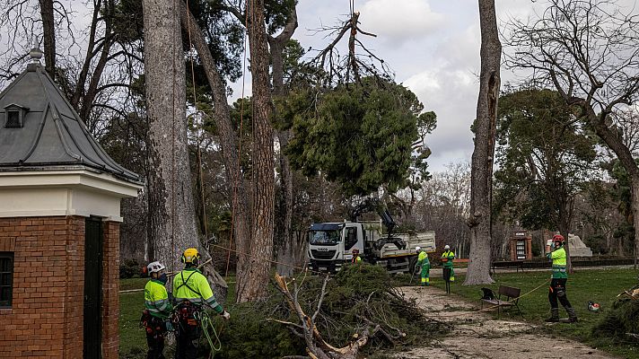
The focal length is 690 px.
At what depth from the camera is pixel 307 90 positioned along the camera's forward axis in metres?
21.6

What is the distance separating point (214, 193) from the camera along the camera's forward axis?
45312 mm

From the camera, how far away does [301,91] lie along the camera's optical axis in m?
21.6

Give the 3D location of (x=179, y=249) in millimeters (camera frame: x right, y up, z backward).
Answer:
(-2884, -1428, -14125)

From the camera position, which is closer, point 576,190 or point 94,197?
point 94,197

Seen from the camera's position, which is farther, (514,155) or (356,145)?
(514,155)

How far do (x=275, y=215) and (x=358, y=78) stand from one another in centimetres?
946

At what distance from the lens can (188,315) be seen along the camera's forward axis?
994 centimetres

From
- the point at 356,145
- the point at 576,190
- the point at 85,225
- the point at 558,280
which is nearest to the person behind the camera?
the point at 85,225

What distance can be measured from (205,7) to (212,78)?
3.99 metres

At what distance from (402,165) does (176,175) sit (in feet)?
30.1

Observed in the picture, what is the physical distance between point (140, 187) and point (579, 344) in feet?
27.4

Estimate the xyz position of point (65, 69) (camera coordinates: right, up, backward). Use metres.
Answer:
(-8.18, 3.55, -22.20)

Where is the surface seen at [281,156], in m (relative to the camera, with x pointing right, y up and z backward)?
(-1.67, 1.00, -30.06)

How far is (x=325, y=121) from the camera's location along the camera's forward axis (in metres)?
20.9

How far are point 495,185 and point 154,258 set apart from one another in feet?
96.9

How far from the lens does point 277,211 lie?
95.3 feet

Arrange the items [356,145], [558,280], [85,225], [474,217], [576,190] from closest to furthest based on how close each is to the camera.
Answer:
[85,225]
[558,280]
[356,145]
[474,217]
[576,190]

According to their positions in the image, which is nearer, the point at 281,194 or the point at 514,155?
the point at 281,194

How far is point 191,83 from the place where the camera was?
26.4m

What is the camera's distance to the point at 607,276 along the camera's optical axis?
95.6 ft

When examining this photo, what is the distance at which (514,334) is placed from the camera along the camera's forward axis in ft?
46.2

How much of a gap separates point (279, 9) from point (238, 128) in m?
12.8
